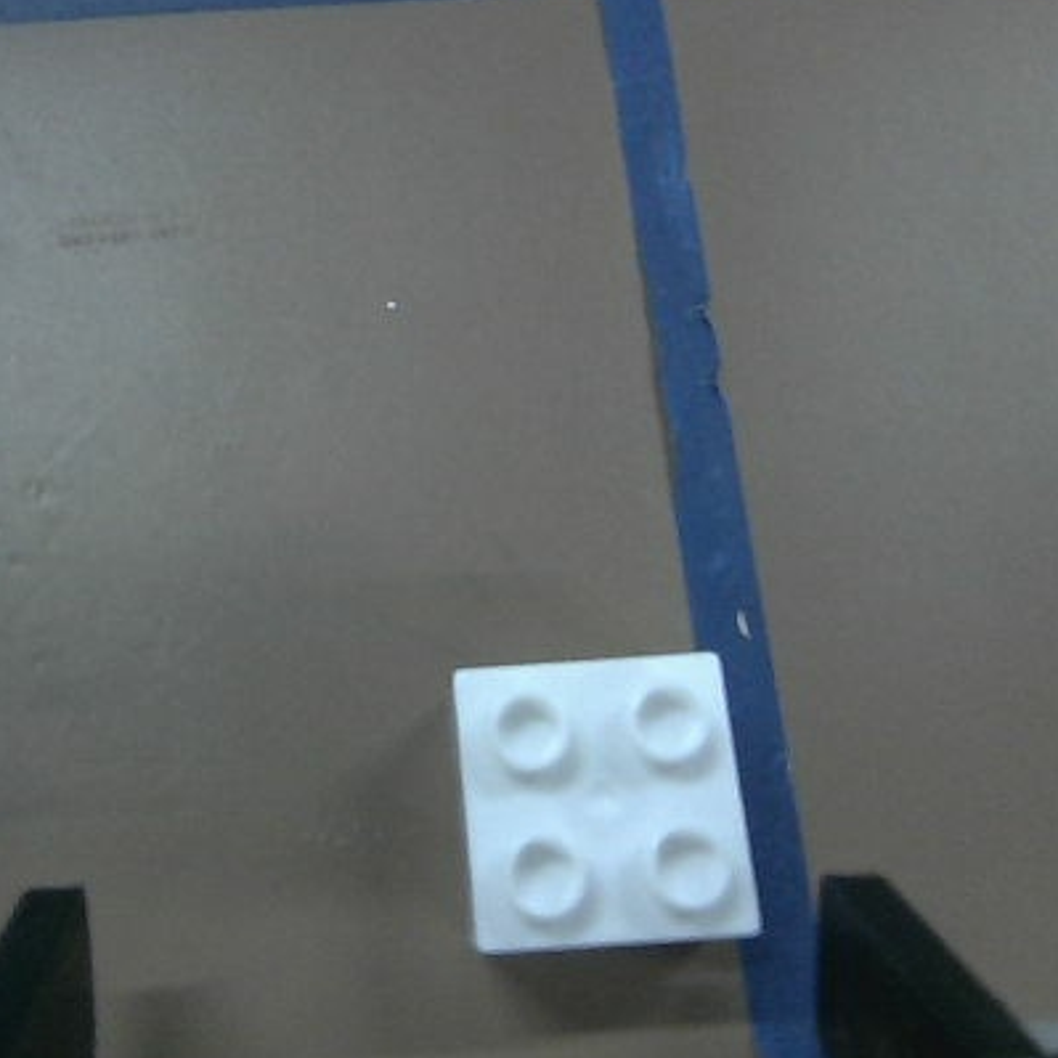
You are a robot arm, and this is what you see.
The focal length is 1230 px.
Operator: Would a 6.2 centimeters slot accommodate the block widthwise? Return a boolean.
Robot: true
